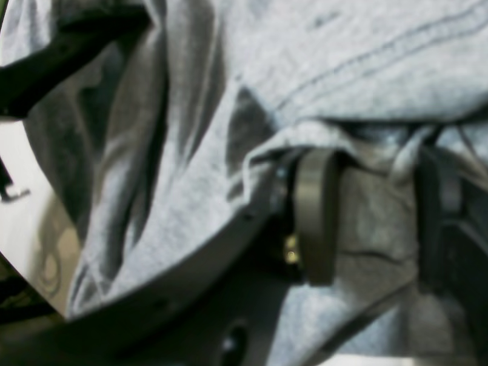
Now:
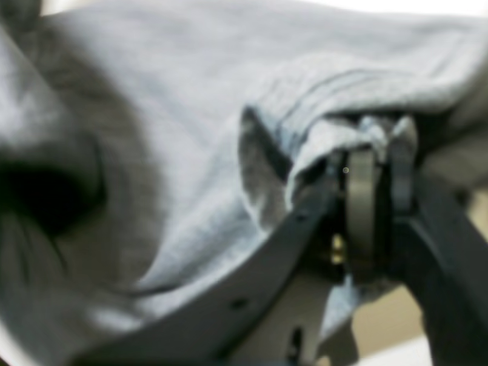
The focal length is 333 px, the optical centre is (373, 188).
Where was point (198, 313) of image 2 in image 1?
on the gripper
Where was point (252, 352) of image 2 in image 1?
on the gripper
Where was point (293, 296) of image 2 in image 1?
on the gripper
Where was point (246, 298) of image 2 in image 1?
on the gripper
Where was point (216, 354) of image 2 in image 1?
on the gripper
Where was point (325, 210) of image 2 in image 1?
on the gripper
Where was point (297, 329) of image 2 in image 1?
on the gripper
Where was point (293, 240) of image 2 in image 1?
on the gripper
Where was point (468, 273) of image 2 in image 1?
on the gripper
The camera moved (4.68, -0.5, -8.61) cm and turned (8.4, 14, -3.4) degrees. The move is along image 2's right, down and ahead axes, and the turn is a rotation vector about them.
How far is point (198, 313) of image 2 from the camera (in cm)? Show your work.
In image 1: it moves with the camera, so can't triangulate
Depth ≈ 5.6 cm
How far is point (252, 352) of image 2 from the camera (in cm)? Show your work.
In image 1: it moves with the camera, so can't triangulate
Depth ≈ 5.3 cm
